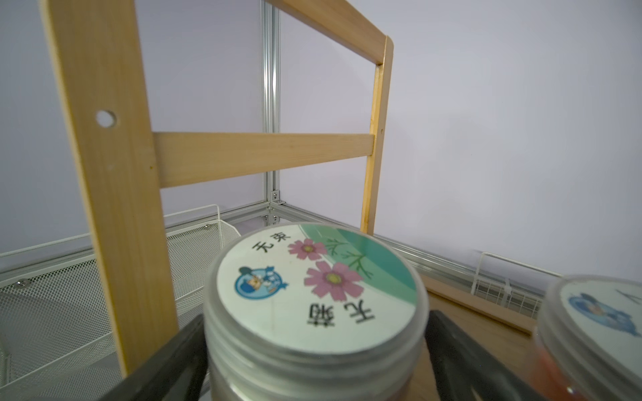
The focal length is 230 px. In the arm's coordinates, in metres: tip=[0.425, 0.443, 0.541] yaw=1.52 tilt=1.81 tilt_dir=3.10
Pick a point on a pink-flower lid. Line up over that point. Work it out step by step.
Pink-flower lid: pixel (315, 288)
Spot straight below the gripper: (318, 324)
Gap right in the picture ≈ -0.002 m
Gap up in the picture ≈ -0.017 m (measured parallel to the ground, though from here the point appears above the landing spot)
Picture right, in the arm's axes = (cos(yaw), sin(yaw)) = (cos(1.52), sin(1.52)) = (0.051, 0.999)
Picture up, in the arm's axes = (-sin(yaw), cos(yaw)) = (-0.999, 0.051)
Move = gap right · picture right + gap up · picture up = -0.002 · (0.051, 0.999) + (-0.017) · (-0.999, 0.051) = (0.017, -0.003) m
New position = tip + move = (0.425, 0.443) + (0.017, -0.003) = (0.442, 0.440) m
Length of the move = √(0.017² + (-0.003)²) = 0.017 m
Already lined up (within 0.02 m)? 0.017 < 0.02, so yes
